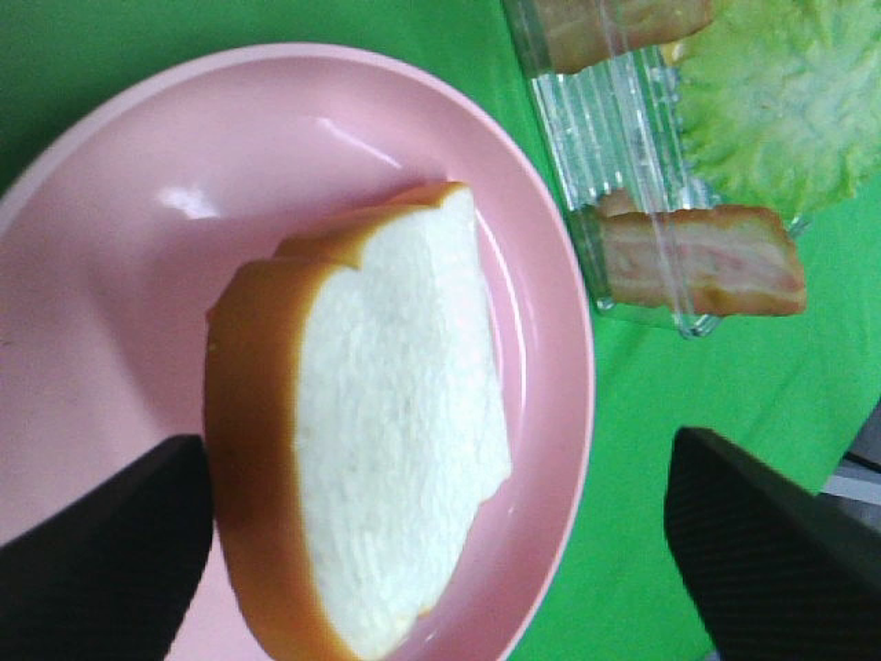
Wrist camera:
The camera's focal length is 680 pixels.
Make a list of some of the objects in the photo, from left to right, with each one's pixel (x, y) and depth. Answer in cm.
pink plate: [117, 243], 16.8 cm
clear plastic container: [609, 124], 27.9 cm
bacon piece: [733, 259], 24.8 cm
green lettuce: [779, 105], 33.4 cm

